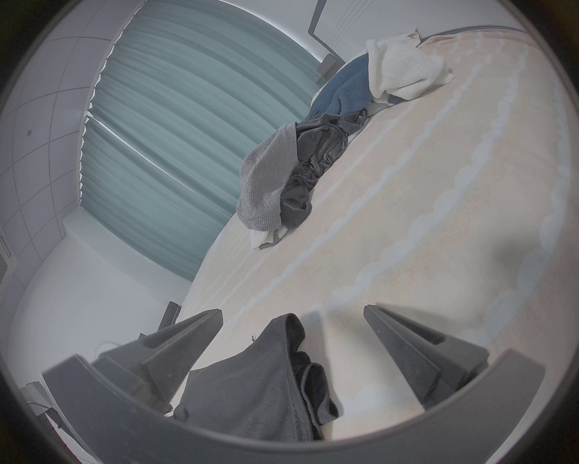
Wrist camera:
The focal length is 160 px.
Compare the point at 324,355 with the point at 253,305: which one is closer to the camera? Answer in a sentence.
Between the point at 324,355 and the point at 253,305, the one closer to the camera is the point at 324,355.
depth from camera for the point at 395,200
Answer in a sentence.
The distance between the lens and the point at 395,200 is 5.0 inches.
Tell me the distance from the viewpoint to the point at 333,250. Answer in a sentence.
The point at 333,250 has a depth from the camera of 6.3 inches.
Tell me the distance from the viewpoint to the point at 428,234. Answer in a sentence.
Measured from the camera, the point at 428,234 is 3.4 inches away.
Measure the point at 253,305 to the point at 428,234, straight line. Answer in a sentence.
The real-world distance between the point at 253,305 and the point at 428,234 is approximately 9.2 inches.
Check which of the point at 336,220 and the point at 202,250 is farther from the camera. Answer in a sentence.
When the point at 336,220 and the point at 202,250 are compared by camera distance, the farther is the point at 202,250.
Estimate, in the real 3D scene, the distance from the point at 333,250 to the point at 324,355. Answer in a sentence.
The point at 333,250 and the point at 324,355 sit about 3.9 inches from each other.
